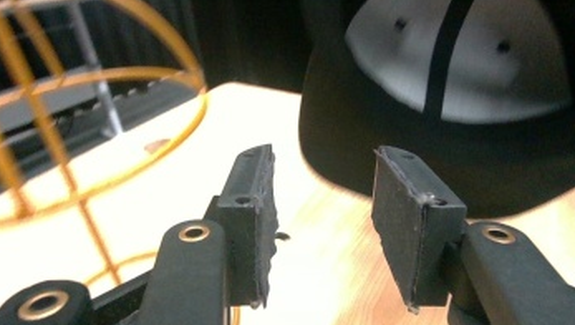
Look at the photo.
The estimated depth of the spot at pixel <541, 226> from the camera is 35 cm.
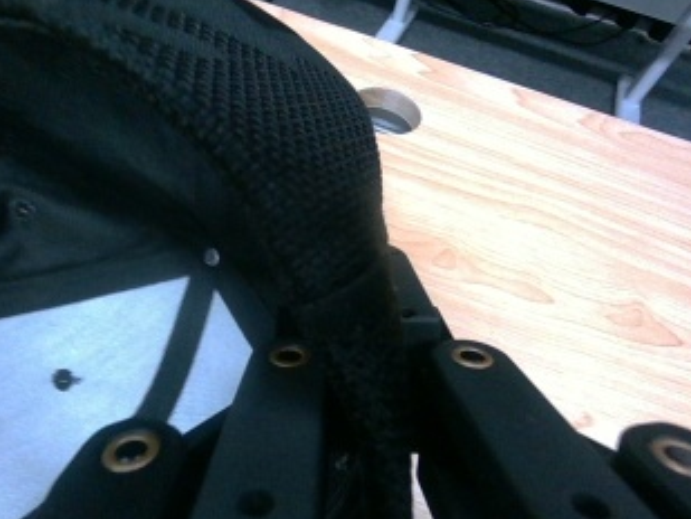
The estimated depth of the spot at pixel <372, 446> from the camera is 7 cm.
